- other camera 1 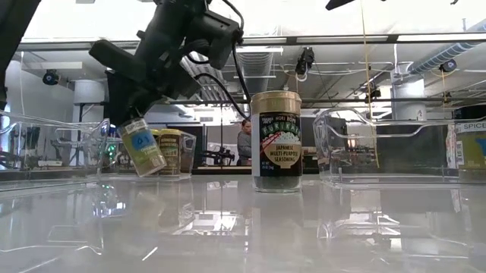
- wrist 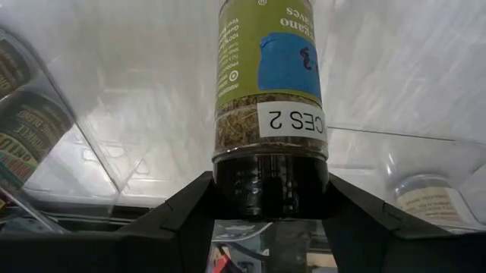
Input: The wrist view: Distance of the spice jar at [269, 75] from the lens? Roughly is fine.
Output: 0.08 m
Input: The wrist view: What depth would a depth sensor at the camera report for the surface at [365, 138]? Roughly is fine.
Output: 0.21 m
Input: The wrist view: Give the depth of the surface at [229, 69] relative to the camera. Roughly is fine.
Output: 0.09 m
